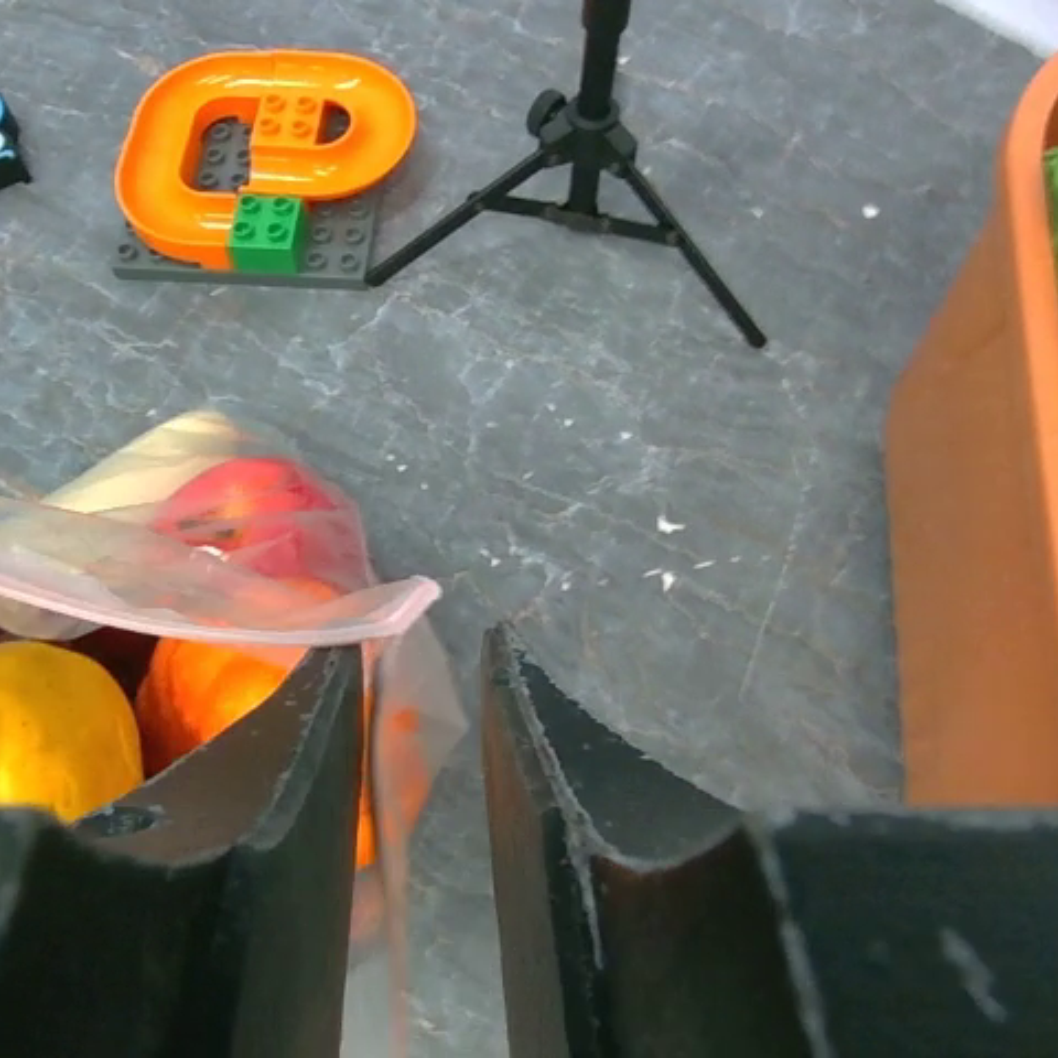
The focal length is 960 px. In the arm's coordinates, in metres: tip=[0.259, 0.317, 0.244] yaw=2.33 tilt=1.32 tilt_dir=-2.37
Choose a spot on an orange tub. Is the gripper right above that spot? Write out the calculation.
Orange tub: at (1010, 710)
Spot straight below the gripper: (458, 836)
Error right in the picture ~ 0.150 m
Error up in the picture ~ 0.016 m
Picture right, in the arm's axes = (cos(yaw), sin(yaw)) = (cos(2.33), sin(2.33)) = (-0.688, 0.725)
Picture up, in the arm's axes = (-sin(yaw), cos(yaw)) = (-0.725, -0.688)
Move = error right * picture right + error up * picture up = 0.150 * (-0.688, 0.725) + 0.016 * (-0.725, -0.688) = (-0.115, 0.098) m
New position = tip + move = (0.259, 0.317) + (-0.115, 0.098) = (0.144, 0.415) m
Length of the move = sqrt((-0.115)**2 + 0.098**2) = 0.151 m
Lined up (within 0.02 m)? 0.151 >= 0.02, so no
